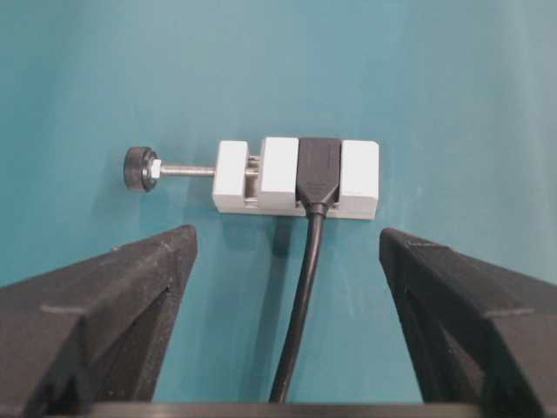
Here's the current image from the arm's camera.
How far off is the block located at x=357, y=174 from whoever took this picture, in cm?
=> around 21 cm
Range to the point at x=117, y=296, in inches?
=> around 4 in
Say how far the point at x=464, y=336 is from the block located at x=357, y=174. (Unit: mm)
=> around 110 mm
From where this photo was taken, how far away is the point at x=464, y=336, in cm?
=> around 11 cm
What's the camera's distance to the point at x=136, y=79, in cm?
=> around 26 cm
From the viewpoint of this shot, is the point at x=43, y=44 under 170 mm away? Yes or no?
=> no
